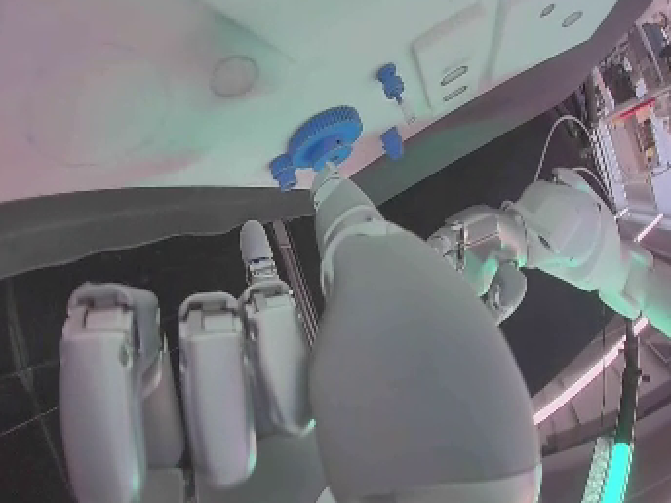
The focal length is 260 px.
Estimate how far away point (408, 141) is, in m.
0.332
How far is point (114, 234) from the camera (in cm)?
17.9
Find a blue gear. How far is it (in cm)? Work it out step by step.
Location: (324, 139)
Endpoints: (291, 157), (359, 123)
Size in pixels = sqrt((359 - 291)^2 + (157 - 123)^2) = 76 px
True size ≈ 5.7 cm
Distance = focal length * true size / size in pixels = 260 * 5.7 / 76 = 19.5 cm
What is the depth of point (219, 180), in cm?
19.8
